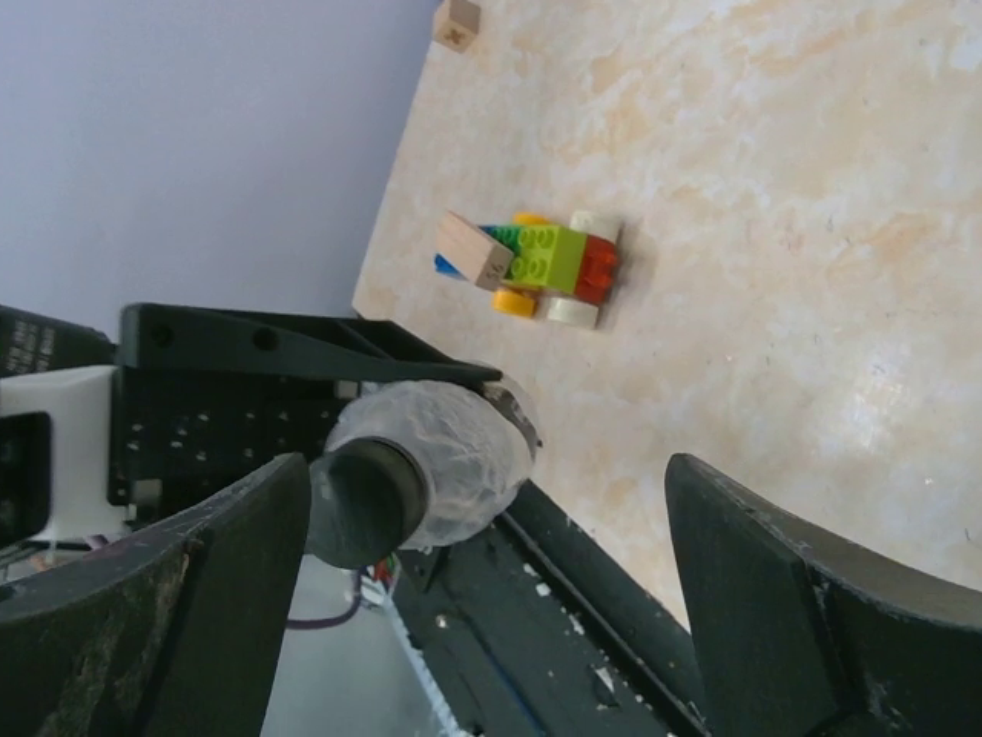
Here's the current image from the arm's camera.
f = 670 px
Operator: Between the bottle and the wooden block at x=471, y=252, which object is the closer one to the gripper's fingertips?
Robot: the bottle
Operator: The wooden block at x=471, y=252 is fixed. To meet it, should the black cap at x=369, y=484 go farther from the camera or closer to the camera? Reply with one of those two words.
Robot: farther
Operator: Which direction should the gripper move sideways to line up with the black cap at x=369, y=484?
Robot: left
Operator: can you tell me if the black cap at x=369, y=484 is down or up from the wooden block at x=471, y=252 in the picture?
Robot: down
